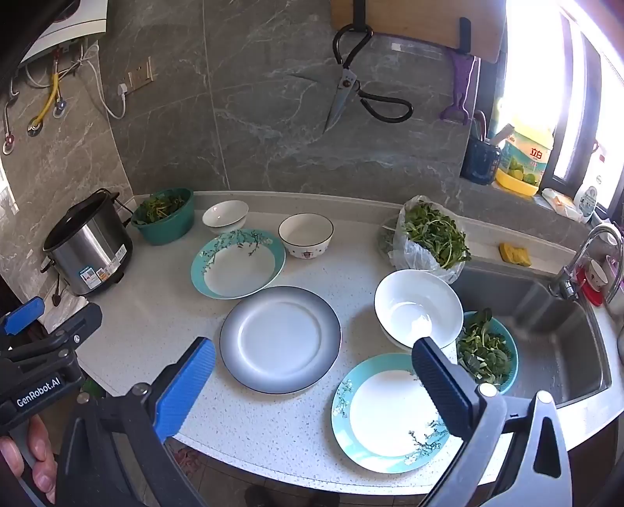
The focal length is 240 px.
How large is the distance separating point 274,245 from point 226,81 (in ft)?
1.347

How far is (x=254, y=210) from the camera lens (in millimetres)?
626

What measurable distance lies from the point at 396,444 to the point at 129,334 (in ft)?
1.687

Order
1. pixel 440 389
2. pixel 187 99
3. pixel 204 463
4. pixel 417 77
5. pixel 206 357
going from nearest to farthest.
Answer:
pixel 440 389 → pixel 206 357 → pixel 204 463 → pixel 417 77 → pixel 187 99

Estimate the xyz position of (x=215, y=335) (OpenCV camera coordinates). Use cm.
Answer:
(-16.5, 11.2, 37.7)

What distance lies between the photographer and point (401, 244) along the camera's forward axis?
432mm

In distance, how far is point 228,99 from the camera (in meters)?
0.424

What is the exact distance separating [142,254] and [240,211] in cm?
30.4

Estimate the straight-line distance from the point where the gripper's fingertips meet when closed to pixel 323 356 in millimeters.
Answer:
241

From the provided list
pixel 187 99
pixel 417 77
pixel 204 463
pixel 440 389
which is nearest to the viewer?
pixel 440 389

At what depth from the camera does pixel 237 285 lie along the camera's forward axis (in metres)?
0.454

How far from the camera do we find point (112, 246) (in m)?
0.425

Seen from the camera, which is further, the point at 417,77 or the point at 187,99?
the point at 187,99

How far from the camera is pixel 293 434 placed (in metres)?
0.271

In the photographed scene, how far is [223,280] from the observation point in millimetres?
463

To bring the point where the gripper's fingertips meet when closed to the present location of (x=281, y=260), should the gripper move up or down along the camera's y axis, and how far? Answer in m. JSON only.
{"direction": "up", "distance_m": 0.056}

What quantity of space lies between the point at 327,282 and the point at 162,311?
340mm

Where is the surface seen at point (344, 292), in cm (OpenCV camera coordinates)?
(6.0, 4.0, 43.9)

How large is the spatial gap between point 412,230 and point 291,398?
0.377 metres

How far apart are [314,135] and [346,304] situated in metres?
0.365

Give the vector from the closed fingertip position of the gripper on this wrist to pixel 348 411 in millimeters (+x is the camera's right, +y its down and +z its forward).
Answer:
(49, 159, 159)

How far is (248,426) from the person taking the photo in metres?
0.276

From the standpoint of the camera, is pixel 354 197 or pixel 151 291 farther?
pixel 354 197

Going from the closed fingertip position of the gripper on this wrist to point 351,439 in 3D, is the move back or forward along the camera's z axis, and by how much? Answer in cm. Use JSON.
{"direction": "forward", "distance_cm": 13.0}

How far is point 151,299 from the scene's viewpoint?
17.09 inches

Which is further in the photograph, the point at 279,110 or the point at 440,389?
the point at 279,110

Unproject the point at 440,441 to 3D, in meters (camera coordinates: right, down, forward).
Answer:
(0.183, 0.243, 0.238)
